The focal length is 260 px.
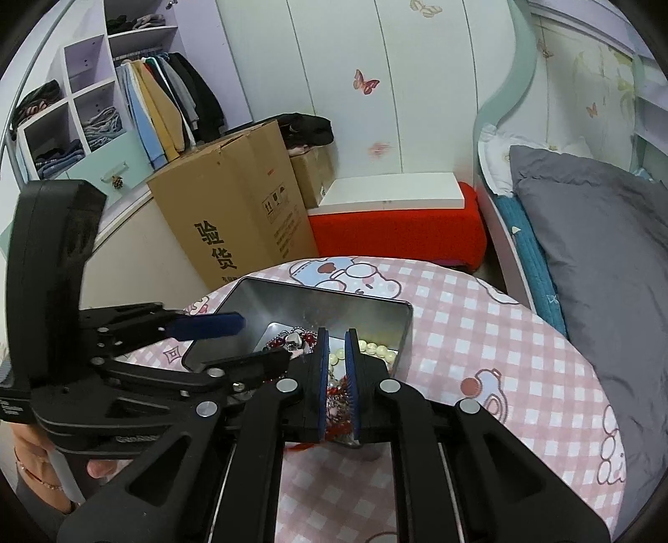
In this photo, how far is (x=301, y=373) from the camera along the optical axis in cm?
8.8

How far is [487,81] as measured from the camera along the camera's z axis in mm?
753

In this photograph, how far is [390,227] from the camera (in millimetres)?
1038

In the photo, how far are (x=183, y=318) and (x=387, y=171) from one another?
1.264m

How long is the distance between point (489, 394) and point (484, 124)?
1.204m

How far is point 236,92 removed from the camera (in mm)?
1020

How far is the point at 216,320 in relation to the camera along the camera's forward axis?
0.168 metres

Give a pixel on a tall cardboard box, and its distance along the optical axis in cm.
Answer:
(234, 217), 74.7 cm

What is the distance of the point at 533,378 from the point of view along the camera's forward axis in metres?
0.145

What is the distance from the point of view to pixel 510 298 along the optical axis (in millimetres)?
207

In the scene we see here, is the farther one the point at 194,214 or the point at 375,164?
the point at 375,164

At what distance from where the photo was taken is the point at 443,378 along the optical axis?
17.3 cm

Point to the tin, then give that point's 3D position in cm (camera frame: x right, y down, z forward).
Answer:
(376, 309), at (2.9, 2.6, 17.1)

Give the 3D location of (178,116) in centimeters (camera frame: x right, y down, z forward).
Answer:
(-66.7, -67.1, 81.9)

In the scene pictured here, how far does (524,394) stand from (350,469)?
14.0 centimetres

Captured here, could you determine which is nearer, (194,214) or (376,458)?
(376,458)

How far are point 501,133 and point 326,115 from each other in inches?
33.31

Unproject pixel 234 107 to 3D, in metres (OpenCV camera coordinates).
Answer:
(-0.509, -0.849, 1.067)

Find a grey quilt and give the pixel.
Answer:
[585, 234]

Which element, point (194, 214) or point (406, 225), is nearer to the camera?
point (194, 214)
